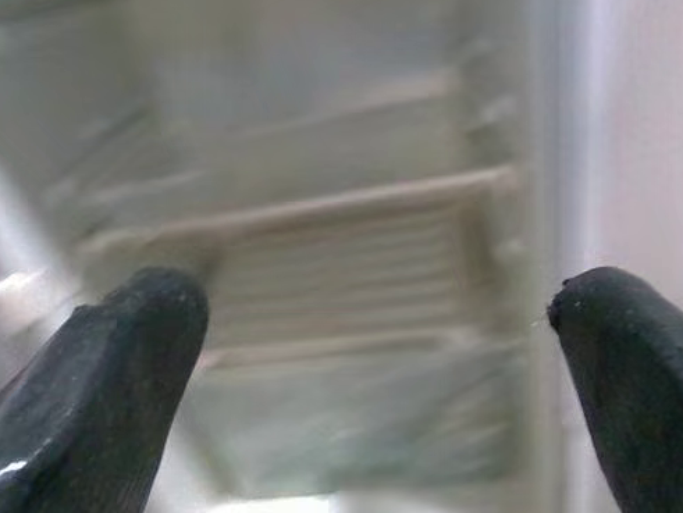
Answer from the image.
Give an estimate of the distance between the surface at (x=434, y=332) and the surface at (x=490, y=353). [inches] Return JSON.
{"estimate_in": 2.1}

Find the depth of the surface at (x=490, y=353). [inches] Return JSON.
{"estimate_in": 20.6}

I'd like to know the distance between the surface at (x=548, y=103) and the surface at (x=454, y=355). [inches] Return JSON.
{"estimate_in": 10.7}

